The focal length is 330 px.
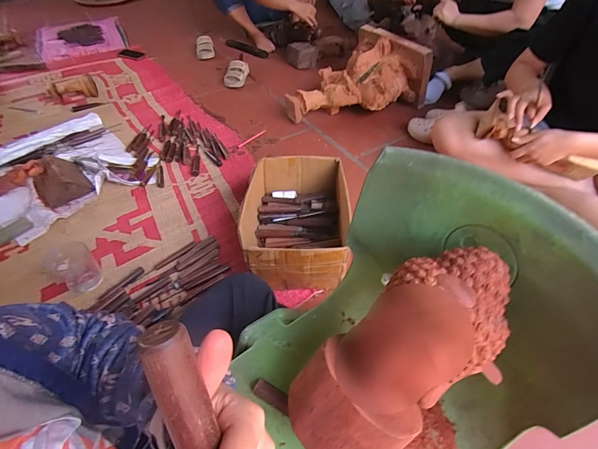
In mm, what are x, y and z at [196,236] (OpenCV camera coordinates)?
(-281, 34, 903)

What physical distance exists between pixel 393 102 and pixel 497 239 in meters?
1.10

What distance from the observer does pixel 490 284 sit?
0.28 m

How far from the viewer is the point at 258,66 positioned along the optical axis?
163.0 centimetres

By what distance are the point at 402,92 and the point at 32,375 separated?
1.34m

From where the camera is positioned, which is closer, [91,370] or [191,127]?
[91,370]

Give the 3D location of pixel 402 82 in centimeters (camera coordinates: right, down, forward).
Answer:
(38.7, -53.0, 123.3)

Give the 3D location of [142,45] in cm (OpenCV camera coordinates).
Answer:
(-91.6, -104.8, 193.2)

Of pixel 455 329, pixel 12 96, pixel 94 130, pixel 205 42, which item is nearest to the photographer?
pixel 455 329

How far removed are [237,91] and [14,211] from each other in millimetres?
928

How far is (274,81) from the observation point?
1593mm

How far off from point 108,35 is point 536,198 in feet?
7.28

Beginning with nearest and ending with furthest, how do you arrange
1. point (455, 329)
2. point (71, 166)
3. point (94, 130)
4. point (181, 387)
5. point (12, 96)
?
1. point (181, 387)
2. point (455, 329)
3. point (71, 166)
4. point (94, 130)
5. point (12, 96)

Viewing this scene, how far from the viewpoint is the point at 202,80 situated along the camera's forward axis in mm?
1501

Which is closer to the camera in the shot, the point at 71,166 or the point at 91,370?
the point at 91,370

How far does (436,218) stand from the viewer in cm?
35.3

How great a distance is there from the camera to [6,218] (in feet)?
2.96

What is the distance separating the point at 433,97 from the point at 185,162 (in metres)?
1.02

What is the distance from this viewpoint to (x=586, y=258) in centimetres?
25.5

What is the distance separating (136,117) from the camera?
4.242ft

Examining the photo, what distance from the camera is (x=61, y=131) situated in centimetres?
116.5

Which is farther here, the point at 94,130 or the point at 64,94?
the point at 64,94

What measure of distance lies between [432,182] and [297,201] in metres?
0.59
